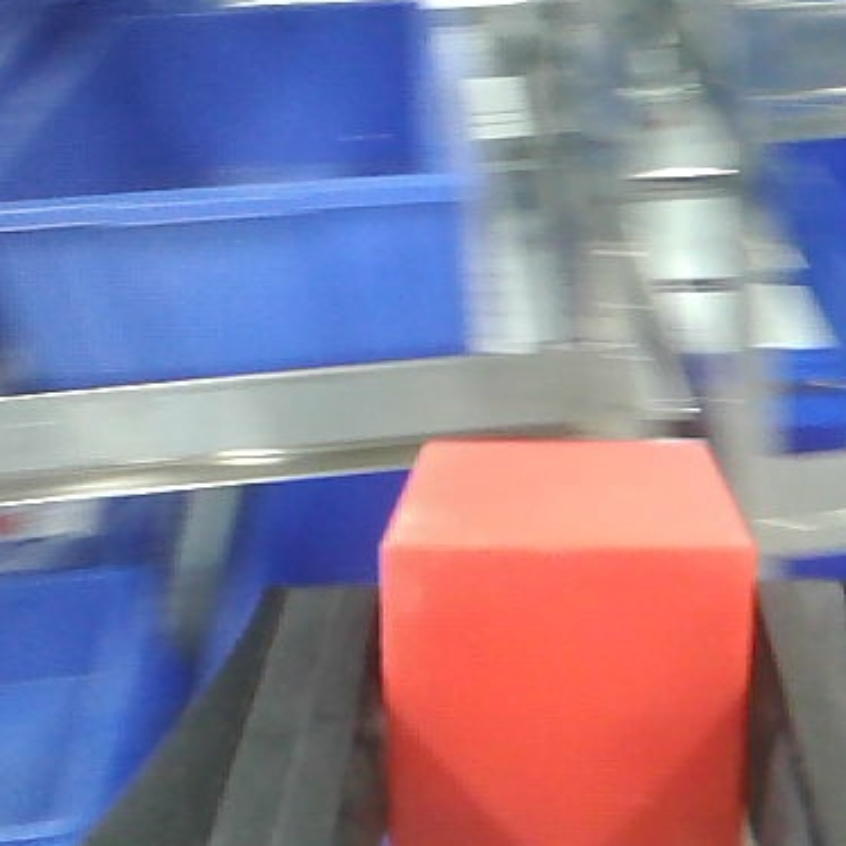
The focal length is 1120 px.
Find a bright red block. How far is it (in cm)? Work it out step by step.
Pixel: (568, 656)
Edge pixels: (382, 657), (751, 657)
Span in the image = 751 - 382 = 369 px
True span: about 3.4 cm
Depth = focal length * true span / span in the image = 1120 * 3.4 / 369 = 10.3 cm
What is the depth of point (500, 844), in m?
0.109
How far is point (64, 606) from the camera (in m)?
1.092
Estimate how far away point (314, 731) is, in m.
0.089
